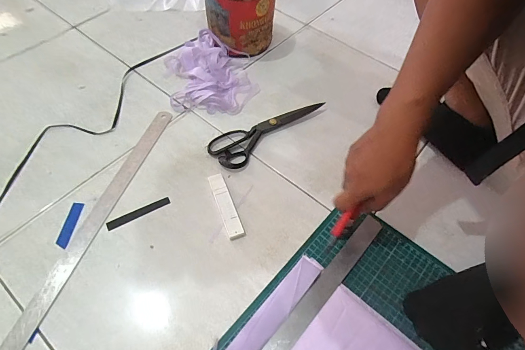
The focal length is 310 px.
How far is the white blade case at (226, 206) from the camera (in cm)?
50.4
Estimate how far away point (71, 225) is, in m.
0.476
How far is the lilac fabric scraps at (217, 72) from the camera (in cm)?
65.4
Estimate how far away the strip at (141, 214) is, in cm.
49.5
